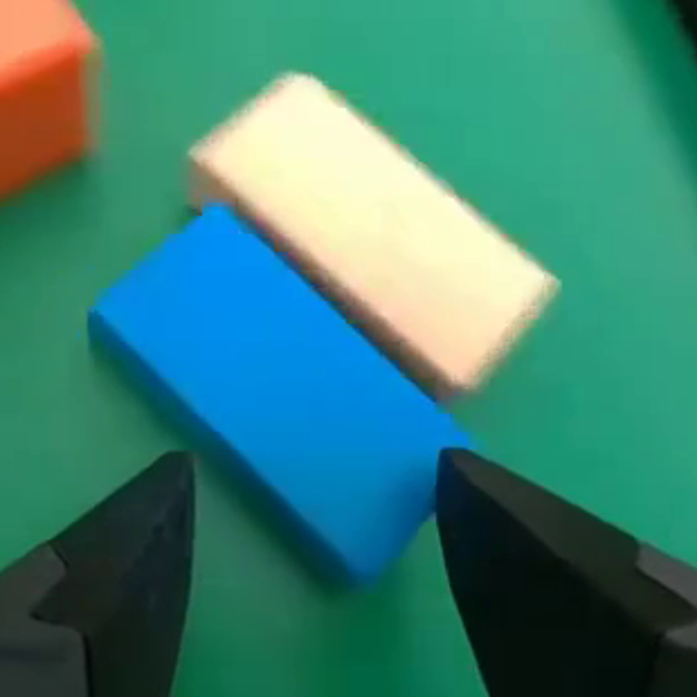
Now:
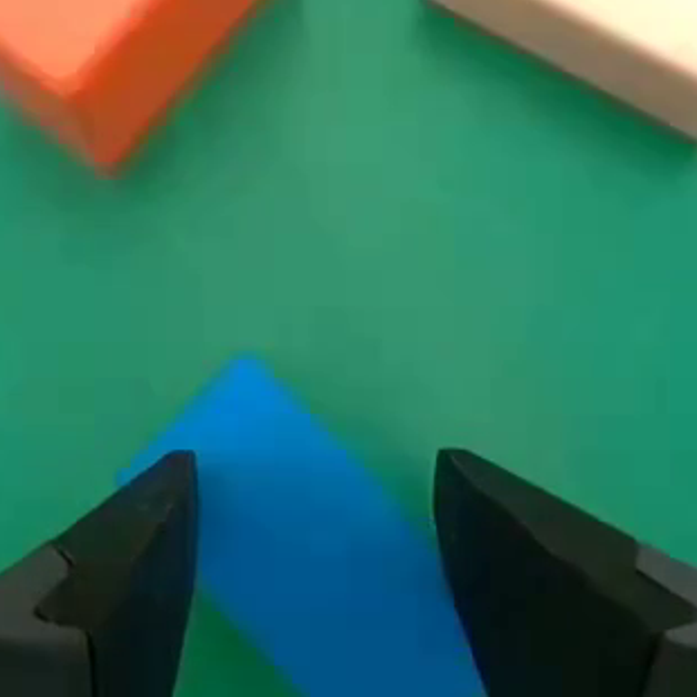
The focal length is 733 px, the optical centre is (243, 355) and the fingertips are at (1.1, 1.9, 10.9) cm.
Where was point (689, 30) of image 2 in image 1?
[418, 299]
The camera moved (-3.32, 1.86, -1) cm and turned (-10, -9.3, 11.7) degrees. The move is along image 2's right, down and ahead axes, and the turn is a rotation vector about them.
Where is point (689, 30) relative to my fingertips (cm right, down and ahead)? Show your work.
Same point in image 1: (418, 299)
Lens distortion: small
Corrected for the turn = (418, 299) rotated by (10, 9.3, -11.7) degrees = (528, 110)
Shift in x = 528 - 689 = -161 px
Pixels from centre = 528 - 243 = 285 px
Depth = (focal length * move right - pixels from centre * move ahead) / shift = (733 * (-3.32) - 285 * (-1)) / (-161) = (-2433.56 - (-285)) / (-161) = -2148.56 / (-161) = 13.3 cm
Right of the camera = (x - centre x) * depth / focal length = (689 - 243) * 13.3 / 733 = 8.1 cm
Down from the camera = (y - centre y) * depth / focal length = (30 - 355) * 13.3 / 733 = -5.9 cm
Offset = (right, down, depth) - fingertips = (8.1, -5.9, 13.3) - (1.1, 1.9, 10.9) = (7.0, -7.8, 2.4) cm
Is that point where the fingertips would close? no
